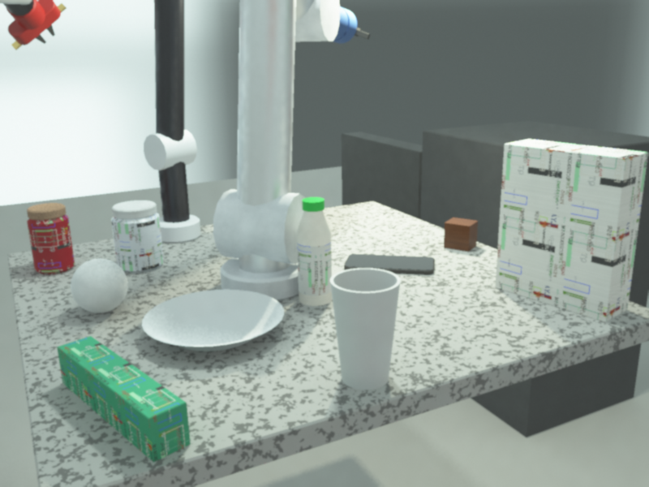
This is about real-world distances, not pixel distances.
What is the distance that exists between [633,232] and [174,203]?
0.76 metres

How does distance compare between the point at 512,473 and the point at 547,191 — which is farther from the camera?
the point at 512,473

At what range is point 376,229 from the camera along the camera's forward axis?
1.25 meters

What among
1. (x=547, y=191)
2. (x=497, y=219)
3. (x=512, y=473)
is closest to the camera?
(x=547, y=191)

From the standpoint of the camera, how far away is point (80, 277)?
847 millimetres

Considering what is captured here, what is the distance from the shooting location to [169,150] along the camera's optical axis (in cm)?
113.1

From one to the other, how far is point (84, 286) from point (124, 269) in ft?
0.61

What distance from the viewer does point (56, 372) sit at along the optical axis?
72.4 cm

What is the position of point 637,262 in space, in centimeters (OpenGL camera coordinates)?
(92.5, -5.6, -191.1)

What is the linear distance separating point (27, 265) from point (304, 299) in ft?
1.66

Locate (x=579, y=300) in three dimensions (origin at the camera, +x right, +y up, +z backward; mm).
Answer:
(333, -75, -844)

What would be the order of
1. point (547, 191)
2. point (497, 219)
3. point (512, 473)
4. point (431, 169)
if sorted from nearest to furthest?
point (547, 191) < point (512, 473) < point (497, 219) < point (431, 169)

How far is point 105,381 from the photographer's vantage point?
2.006 feet

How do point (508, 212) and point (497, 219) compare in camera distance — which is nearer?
point (508, 212)

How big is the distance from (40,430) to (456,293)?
56.5 centimetres

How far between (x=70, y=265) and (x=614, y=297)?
2.664ft

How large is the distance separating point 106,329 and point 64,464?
0.29 meters

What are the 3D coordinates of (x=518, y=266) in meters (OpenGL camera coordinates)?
(0.272, -0.032, -0.905)

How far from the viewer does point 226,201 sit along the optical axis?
0.91 metres

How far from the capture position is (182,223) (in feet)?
3.88

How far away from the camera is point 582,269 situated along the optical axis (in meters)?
0.83

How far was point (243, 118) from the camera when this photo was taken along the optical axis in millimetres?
890

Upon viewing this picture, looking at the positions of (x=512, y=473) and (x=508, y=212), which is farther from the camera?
(x=512, y=473)
